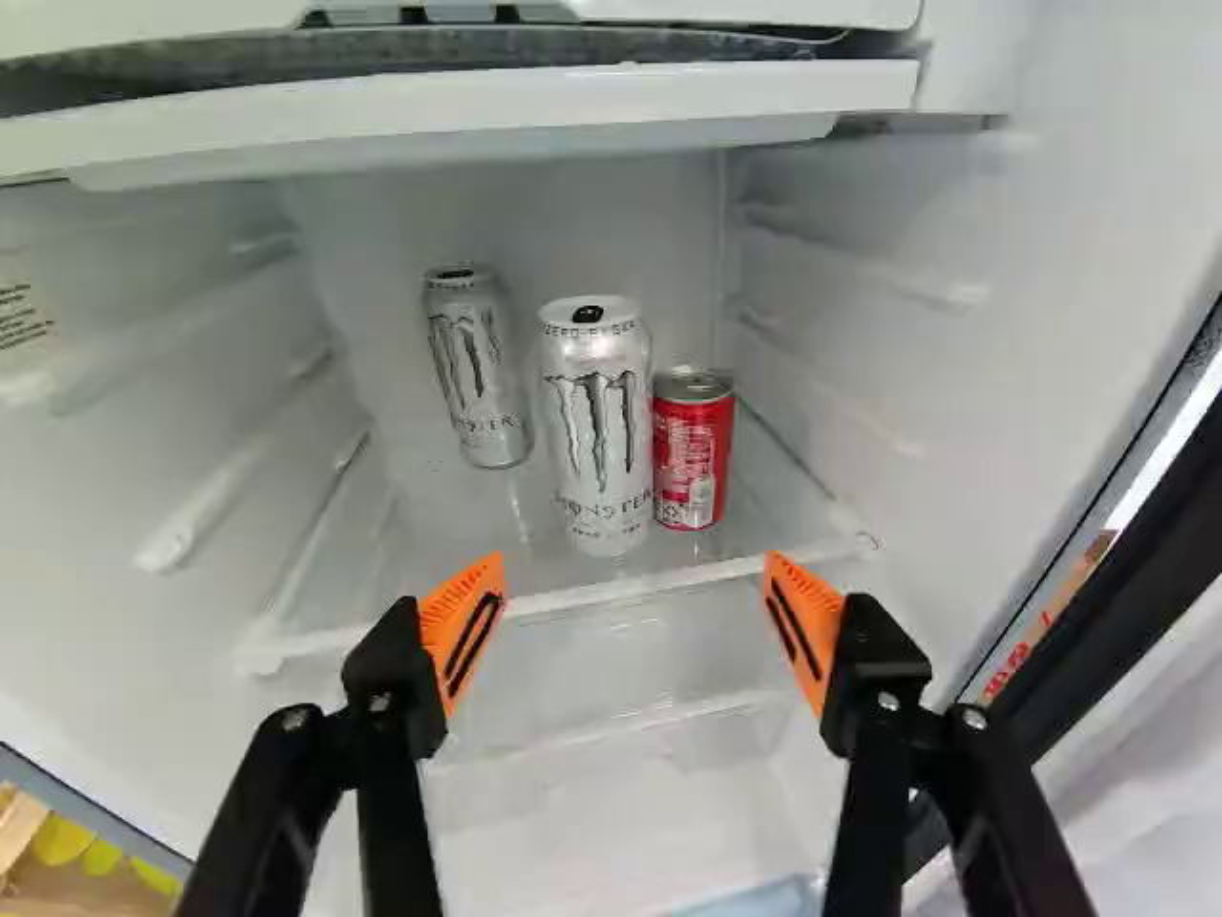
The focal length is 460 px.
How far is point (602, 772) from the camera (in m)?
0.531
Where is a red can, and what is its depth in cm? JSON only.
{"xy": [692, 447], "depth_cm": 28.6}
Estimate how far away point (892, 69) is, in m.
0.165
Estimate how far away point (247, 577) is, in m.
0.263
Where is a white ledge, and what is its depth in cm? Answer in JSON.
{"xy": [480, 104], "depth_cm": 14.9}
